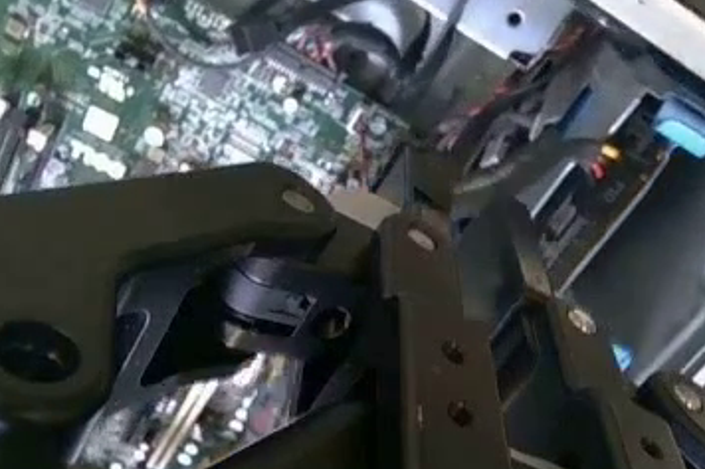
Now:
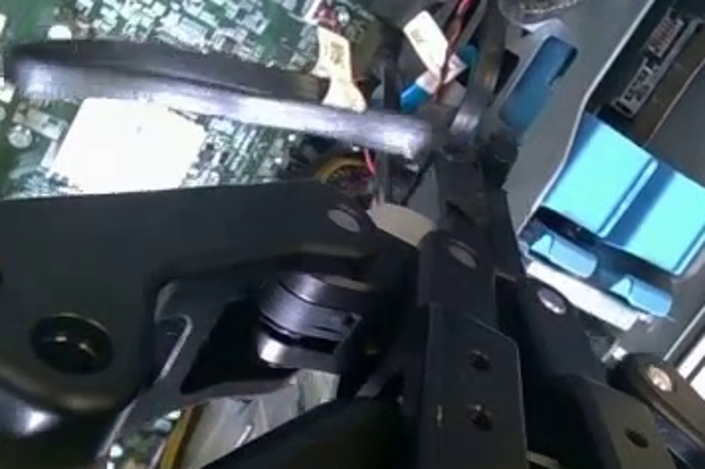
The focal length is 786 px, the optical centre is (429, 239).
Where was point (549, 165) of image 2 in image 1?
hidden
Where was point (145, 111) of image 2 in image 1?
hidden
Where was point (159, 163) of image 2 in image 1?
hidden
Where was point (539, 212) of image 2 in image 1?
hidden
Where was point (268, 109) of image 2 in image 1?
hidden
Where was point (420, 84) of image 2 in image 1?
hidden
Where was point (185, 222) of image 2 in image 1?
on the gripper
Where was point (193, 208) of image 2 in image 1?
on the gripper
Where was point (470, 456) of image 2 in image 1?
on the gripper
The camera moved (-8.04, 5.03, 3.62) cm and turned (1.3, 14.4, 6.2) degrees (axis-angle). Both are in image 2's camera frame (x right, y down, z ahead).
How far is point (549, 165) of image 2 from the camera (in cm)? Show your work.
In image 1: hidden, so can't triangulate
Estimated depth ≈ 20.8 cm
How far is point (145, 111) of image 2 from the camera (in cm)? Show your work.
In image 1: hidden, so can't triangulate
Estimated depth ≈ 29.1 cm
